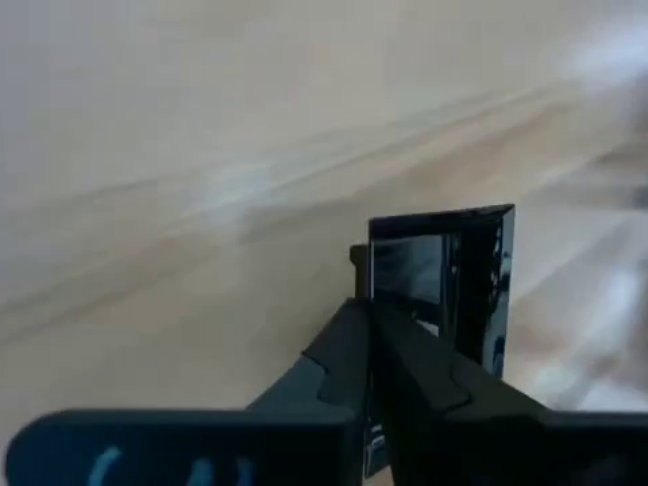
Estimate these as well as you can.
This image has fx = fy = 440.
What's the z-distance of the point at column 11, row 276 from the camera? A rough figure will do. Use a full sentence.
Measured from the camera, the point at column 11, row 276 is 9 cm away.
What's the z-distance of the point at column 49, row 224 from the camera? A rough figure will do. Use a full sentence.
Measured from the camera, the point at column 49, row 224 is 9 cm away.
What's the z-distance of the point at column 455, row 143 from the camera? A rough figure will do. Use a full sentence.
Measured from the camera, the point at column 455, row 143 is 16 cm away.
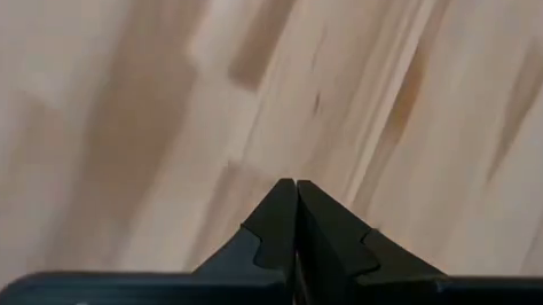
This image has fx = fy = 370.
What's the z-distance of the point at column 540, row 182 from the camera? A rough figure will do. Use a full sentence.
Measured from the camera, the point at column 540, row 182 is 31 cm away.
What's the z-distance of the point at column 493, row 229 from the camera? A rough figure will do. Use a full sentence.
Measured from the camera, the point at column 493, row 229 is 30 cm away.
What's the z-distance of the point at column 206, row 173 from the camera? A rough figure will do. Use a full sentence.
Measured from the camera, the point at column 206, row 173 is 21 cm away.
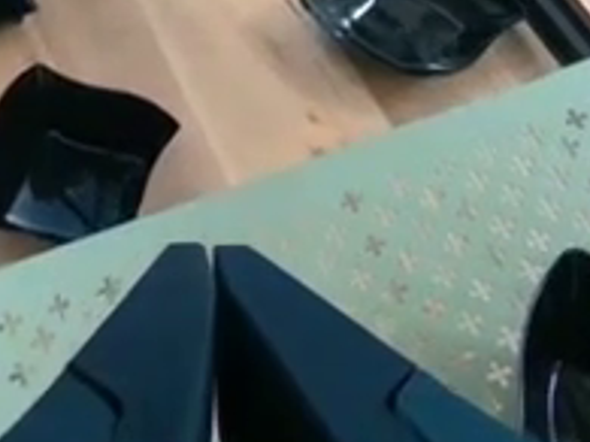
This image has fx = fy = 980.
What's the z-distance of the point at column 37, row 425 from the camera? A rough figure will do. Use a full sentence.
Measured from the camera, the point at column 37, row 425 is 7 cm away.
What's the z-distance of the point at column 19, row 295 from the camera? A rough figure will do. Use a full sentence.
Measured from the camera, the point at column 19, row 295 is 29 cm away.
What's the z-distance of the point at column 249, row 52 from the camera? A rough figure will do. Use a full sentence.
Measured from the camera, the point at column 249, row 52 is 52 cm away.
